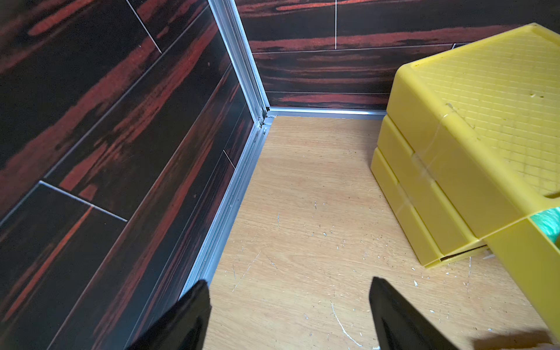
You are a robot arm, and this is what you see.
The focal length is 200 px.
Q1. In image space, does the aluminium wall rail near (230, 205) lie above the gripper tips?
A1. Yes.

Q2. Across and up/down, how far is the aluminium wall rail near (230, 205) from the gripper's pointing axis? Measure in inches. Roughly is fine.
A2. You'd move 5 inches left and 7 inches down.

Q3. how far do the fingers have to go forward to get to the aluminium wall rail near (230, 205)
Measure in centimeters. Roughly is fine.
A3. Approx. 33 centimeters.

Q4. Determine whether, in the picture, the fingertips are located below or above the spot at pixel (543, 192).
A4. The fingertips appear below the spot at pixel (543, 192) in the picture.

